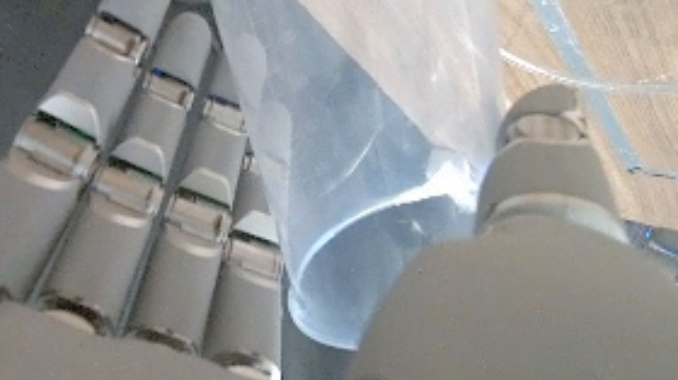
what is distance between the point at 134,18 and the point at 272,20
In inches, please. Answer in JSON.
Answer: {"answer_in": 1.5}
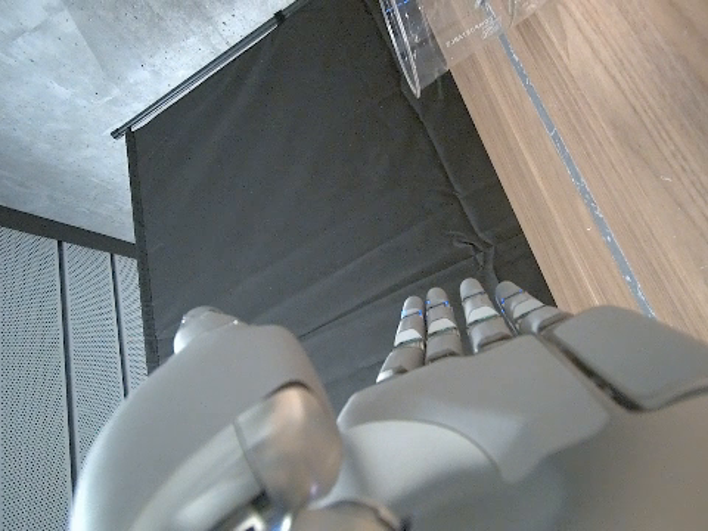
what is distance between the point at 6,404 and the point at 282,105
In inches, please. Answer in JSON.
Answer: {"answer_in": 47.4}
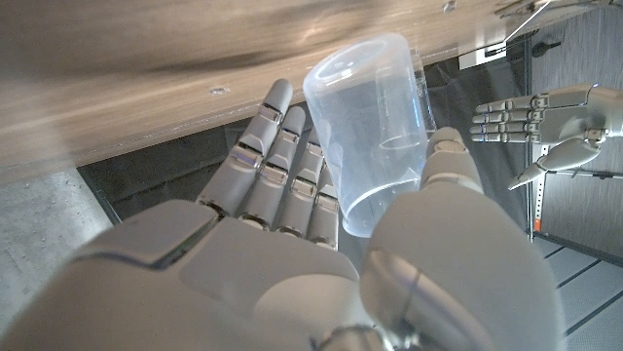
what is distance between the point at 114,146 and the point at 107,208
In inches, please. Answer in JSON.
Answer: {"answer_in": 15.0}
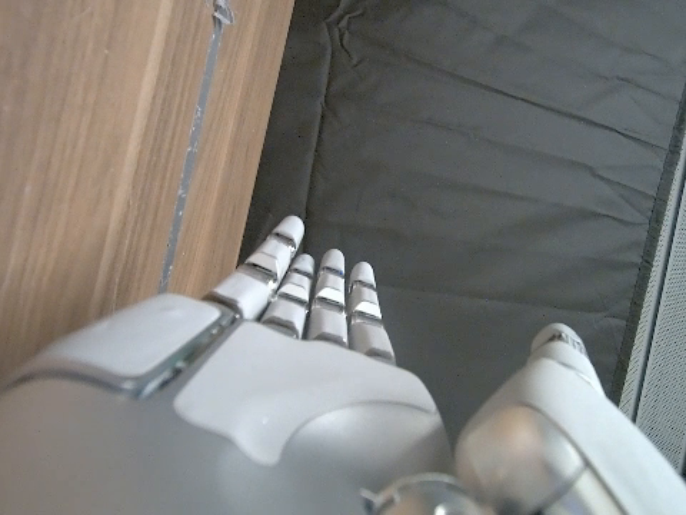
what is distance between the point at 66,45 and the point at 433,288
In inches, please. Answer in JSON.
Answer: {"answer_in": 22.1}
